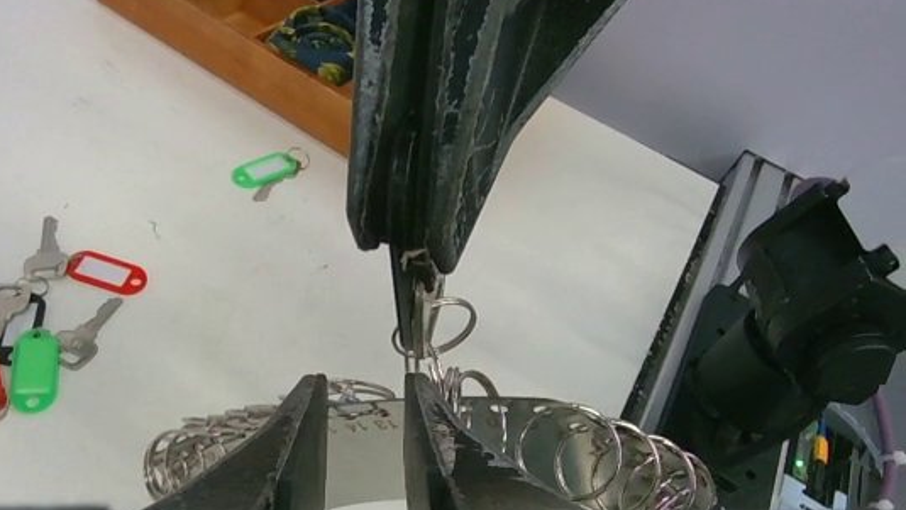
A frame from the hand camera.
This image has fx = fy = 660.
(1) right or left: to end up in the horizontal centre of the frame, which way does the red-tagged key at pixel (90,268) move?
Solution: right
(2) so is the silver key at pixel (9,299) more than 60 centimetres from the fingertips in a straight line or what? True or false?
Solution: false
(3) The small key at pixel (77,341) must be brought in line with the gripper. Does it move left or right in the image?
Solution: right
